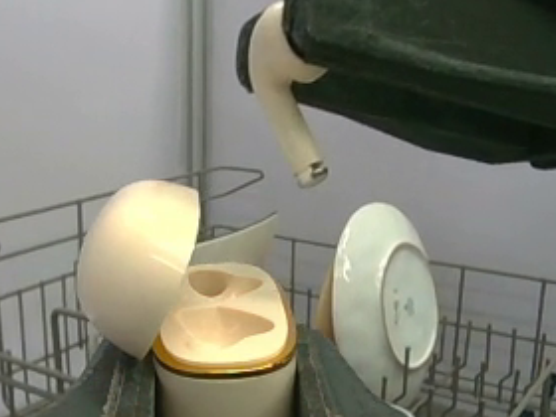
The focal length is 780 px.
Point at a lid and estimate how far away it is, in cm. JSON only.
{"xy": [139, 241], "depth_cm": 10.9}
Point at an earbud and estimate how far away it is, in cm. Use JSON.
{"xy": [277, 68], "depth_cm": 13.7}
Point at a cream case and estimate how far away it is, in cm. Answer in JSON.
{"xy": [215, 326], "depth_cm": 12.0}
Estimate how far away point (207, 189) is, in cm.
108.7
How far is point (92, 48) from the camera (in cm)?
91.4
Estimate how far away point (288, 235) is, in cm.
101.5
